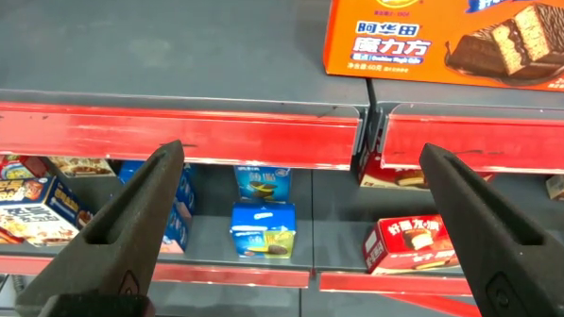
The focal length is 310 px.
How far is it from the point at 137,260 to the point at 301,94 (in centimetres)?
16.0

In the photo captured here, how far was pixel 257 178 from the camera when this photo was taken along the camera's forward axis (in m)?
0.554

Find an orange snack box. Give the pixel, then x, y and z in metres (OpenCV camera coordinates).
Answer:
(453, 34), at (0.108, -0.078, 0.192)

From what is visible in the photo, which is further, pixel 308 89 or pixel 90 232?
pixel 308 89

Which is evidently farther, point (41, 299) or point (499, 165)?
point (499, 165)

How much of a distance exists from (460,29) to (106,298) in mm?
222

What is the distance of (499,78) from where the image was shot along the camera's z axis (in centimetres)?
21.4

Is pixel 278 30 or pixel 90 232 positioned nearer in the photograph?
pixel 90 232

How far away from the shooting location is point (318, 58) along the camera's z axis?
0.785ft

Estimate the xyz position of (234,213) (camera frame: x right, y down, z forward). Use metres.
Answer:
(-0.073, 0.085, 0.476)

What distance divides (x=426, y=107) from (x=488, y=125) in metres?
0.044

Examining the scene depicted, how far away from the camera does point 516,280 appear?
0.239 feet

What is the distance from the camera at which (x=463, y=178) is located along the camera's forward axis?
0.103 metres

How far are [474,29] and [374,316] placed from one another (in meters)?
0.568

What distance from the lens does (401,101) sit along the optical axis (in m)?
0.211

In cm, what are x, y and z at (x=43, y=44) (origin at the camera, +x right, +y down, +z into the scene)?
(-19.2, -9.2, 24.7)

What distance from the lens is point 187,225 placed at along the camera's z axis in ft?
1.872

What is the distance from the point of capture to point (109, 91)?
8.50 inches
